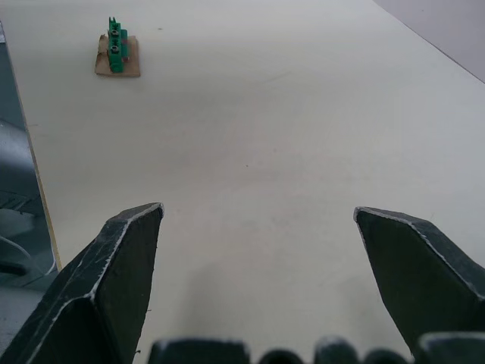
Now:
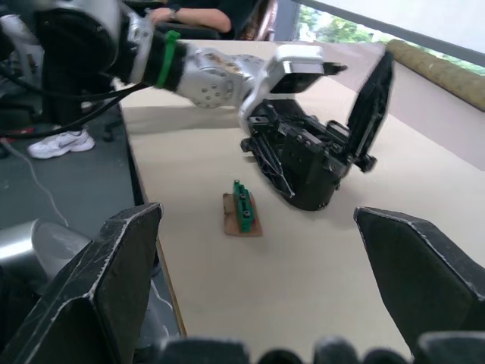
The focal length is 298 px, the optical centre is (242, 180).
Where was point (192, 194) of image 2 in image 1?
[61, 35]
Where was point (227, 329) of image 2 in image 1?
[74, 150]
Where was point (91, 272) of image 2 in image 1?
on the gripper
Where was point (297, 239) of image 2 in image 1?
[174, 76]
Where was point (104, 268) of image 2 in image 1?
on the gripper
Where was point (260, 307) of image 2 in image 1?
[115, 132]
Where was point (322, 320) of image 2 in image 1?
[178, 142]
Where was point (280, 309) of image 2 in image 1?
[137, 133]
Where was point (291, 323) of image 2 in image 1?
[144, 144]
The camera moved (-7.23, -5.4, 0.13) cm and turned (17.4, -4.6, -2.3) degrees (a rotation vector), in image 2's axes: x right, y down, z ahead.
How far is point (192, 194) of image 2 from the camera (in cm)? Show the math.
In image 1: (61, 35)
Lens distortion: small
Corrected for the turn = (61, 35) rotated by (-17.4, 4.6, 2.3) degrees = (110, 133)
Parallax in x = 110 - 192 = -82 px
Pixels from centre = 110 - 242 = -132 px
Depth = (focal length * move right - pixels from centre * move ahead) / parallax = (298 * (-7.23) - (-132) * 0.13) / (-82) = (-2154.54 - (-17.16)) / (-82) = -2137.38 / (-82) = 26.1 cm
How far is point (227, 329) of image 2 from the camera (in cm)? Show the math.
In image 1: (74, 150)
Lens distortion: small
Corrected for the turn = (74, 150) rotated by (-17.4, 4.6, 2.3) degrees = (102, 235)
Parallax in x = 102 - 227 = -125 px
Pixels from centre = 102 - 242 = -140 px
Depth = (focal length * move right - pixels from centre * move ahead) / parallax = (298 * (-7.23) - (-140) * 0.13) / (-125) = (-2154.54 - (-18.2)) / (-125) = -2136.34 / (-125) = 17.1 cm
